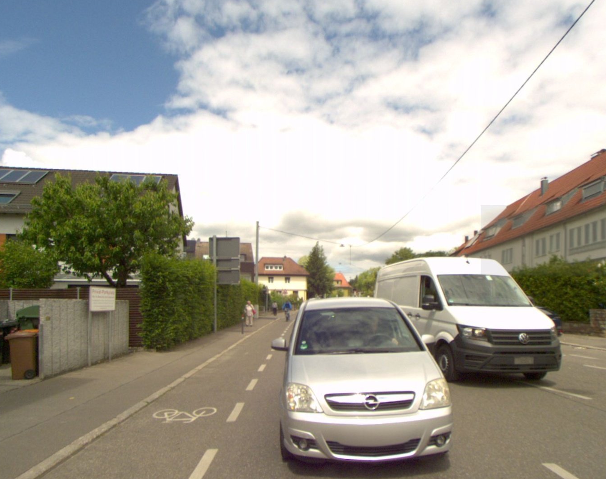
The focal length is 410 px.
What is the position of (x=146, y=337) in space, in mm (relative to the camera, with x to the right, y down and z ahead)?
(-4739, 2994, 11984)

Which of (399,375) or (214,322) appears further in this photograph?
(214,322)

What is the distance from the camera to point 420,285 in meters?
8.94

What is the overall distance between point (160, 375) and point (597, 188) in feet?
105

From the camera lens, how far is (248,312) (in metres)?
24.9

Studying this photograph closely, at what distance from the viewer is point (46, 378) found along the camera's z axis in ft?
26.5

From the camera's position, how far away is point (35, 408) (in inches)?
245

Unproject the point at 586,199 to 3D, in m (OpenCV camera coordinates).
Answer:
(20.71, -2.69, 30.73)

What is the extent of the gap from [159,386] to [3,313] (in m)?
6.93

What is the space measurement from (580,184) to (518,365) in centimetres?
3238

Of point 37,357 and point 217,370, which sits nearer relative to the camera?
point 37,357

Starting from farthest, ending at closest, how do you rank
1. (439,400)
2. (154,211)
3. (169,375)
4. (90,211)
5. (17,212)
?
(17,212)
(154,211)
(90,211)
(169,375)
(439,400)

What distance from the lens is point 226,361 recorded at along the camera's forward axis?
1144cm

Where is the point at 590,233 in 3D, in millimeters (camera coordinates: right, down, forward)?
(19851, -228, 28618)

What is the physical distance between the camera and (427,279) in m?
9.00

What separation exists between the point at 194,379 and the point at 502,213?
53.5 metres

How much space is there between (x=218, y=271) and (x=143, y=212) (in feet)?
21.4

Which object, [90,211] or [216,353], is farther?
[216,353]

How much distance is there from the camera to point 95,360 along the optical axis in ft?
32.5

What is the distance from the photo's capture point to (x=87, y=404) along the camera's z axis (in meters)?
6.57

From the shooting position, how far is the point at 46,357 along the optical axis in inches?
320

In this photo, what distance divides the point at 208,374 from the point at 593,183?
3139 centimetres

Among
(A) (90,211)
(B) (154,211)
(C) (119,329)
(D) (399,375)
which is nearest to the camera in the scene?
(D) (399,375)
